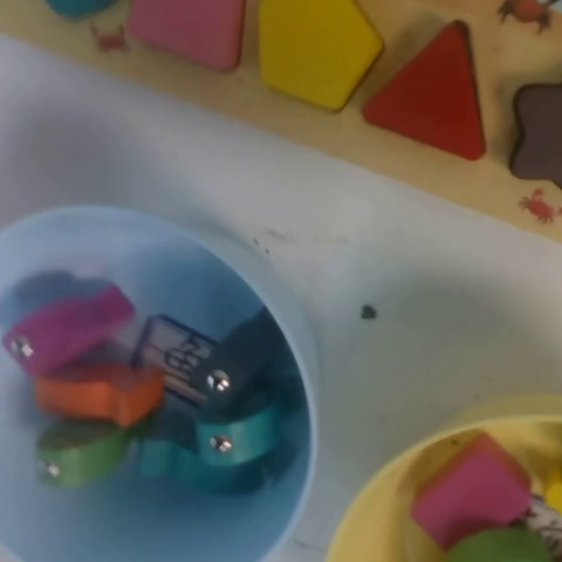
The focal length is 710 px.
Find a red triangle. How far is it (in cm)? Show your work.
Location: (429, 104)
Opposite edges: (407, 64), (484, 140)
Apparent span = sqrt((484 - 407)^2 + (140 - 64)^2) = 108 px
Physical span: about 2.9 cm
Distance = focal length * physical span / apparent span = 710 * 2.9 / 108 = 19.1 cm
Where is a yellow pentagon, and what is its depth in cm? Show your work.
Location: (320, 47)
Opposite edges: (260, 55), (377, 55)
Apparent span = 377 - 260 = 117 px
Physical span: about 3.4 cm
Distance = focal length * physical span / apparent span = 710 * 3.4 / 117 = 20.6 cm
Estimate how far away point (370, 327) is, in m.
0.23
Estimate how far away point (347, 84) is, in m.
0.20
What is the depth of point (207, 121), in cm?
22.5
